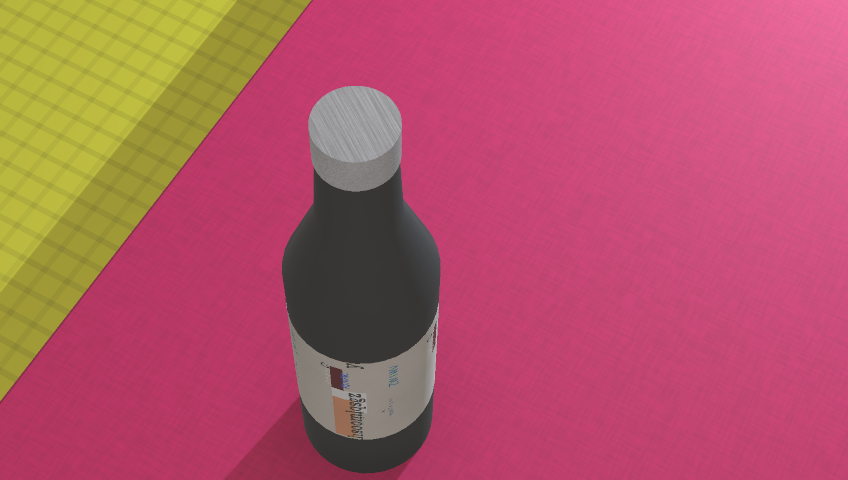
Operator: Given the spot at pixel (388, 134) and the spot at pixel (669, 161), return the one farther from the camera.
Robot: the spot at pixel (669, 161)
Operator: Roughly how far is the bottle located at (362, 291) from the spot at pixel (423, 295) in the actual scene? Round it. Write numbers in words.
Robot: three centimetres
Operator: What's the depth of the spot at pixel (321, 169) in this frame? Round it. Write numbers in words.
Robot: forty-five centimetres
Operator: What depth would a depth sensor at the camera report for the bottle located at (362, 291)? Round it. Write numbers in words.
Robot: fifty centimetres
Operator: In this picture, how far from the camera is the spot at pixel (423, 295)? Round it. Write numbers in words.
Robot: fifty-two centimetres
